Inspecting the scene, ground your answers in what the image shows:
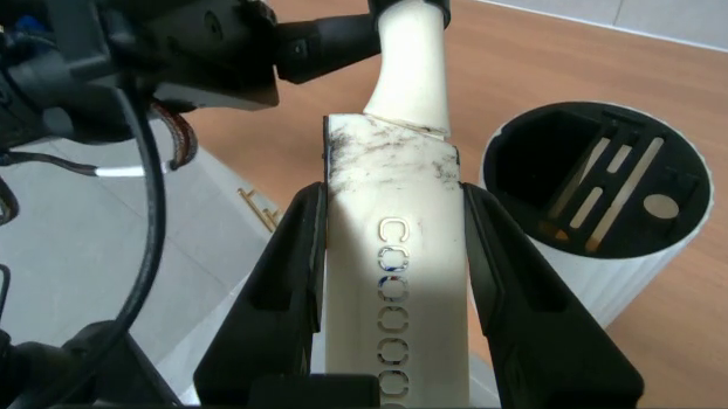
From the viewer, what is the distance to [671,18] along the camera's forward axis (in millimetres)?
584

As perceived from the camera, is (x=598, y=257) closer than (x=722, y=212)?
Yes

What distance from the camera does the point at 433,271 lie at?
0.13m

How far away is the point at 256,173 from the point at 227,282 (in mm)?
837

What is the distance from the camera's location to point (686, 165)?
0.26 metres

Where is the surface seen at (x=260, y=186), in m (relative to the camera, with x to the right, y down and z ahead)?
(-0.167, -0.029, 0.614)

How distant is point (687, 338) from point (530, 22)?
0.61 m

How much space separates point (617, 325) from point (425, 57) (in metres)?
0.36

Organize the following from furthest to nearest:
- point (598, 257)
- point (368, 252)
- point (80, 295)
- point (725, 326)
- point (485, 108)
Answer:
point (80, 295)
point (485, 108)
point (725, 326)
point (598, 257)
point (368, 252)

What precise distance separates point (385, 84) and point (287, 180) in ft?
1.53

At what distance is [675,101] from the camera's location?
0.54m

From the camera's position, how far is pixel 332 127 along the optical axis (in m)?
0.15

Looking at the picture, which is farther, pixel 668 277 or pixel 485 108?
pixel 485 108

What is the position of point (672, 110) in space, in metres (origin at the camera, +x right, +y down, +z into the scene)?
(0.432, -0.132, 0.528)

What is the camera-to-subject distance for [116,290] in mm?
1063

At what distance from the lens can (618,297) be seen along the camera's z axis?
0.27 m

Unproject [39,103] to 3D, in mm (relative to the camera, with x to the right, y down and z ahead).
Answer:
(-162, -50, 189)

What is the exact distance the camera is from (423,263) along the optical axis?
0.13 metres

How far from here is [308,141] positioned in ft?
2.15

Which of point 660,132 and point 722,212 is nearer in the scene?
point 660,132

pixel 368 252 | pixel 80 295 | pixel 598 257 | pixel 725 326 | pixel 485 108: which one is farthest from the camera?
pixel 80 295

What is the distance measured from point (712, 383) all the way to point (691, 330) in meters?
0.05

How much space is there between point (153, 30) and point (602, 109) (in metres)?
0.31
